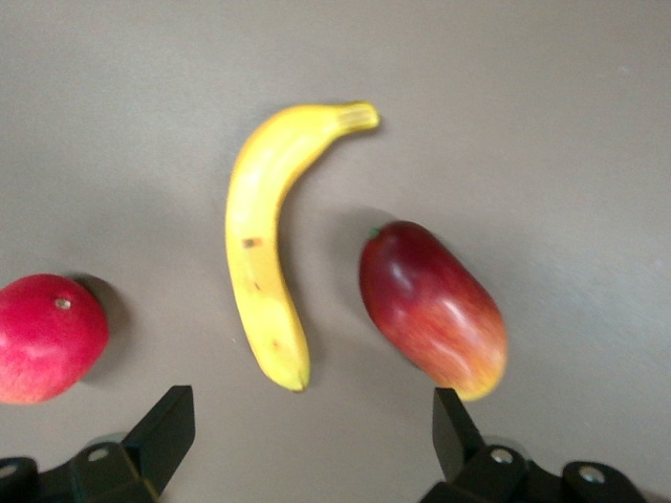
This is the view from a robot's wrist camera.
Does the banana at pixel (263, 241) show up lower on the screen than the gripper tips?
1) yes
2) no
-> 2
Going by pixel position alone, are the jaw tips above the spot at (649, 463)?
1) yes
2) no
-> 1
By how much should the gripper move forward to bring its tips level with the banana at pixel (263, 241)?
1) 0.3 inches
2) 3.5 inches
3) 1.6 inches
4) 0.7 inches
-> 2
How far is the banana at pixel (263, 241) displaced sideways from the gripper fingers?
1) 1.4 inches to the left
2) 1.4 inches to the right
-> 1
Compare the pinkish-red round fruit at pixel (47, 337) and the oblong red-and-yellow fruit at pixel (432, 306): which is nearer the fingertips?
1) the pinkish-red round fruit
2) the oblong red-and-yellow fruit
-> 2
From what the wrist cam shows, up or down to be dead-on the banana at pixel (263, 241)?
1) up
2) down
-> 1
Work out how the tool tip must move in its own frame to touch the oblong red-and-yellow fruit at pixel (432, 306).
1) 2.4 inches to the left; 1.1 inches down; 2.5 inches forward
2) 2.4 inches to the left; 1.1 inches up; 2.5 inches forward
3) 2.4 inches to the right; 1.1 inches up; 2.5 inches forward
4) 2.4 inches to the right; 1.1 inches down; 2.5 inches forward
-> 3
